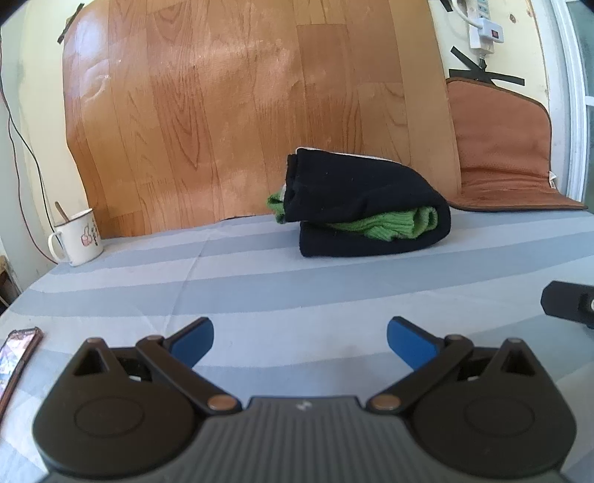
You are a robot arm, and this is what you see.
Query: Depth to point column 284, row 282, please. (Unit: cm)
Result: approximately 25.5 cm
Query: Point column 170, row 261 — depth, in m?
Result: approximately 0.330 m
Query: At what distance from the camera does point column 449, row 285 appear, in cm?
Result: approximately 21.3 cm
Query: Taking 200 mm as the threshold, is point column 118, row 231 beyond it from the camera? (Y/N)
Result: Y
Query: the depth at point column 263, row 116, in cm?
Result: approximately 41.1 cm
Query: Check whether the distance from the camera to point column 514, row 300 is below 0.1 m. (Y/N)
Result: N
